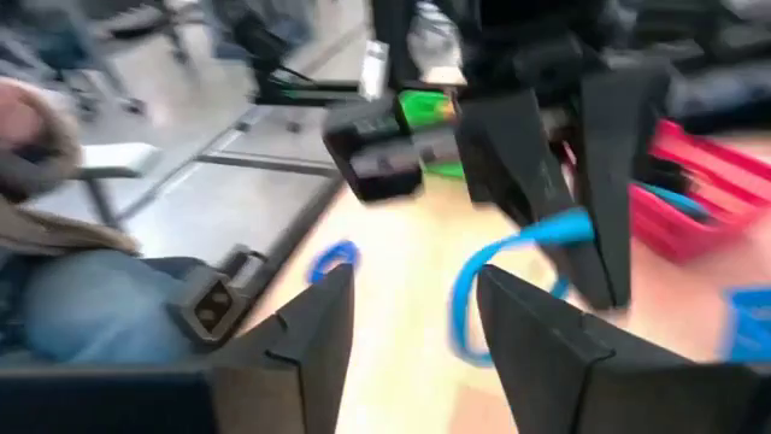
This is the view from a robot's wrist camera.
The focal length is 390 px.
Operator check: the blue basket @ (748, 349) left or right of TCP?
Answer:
Right, judging by the image.
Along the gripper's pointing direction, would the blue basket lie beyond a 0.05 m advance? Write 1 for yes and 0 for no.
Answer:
1
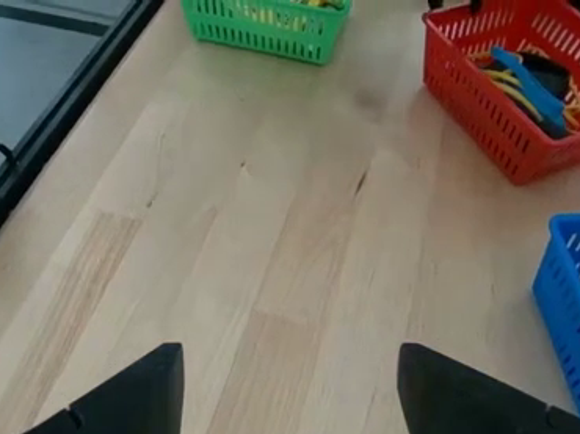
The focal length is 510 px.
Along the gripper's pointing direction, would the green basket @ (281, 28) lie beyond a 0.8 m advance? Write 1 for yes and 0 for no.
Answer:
0
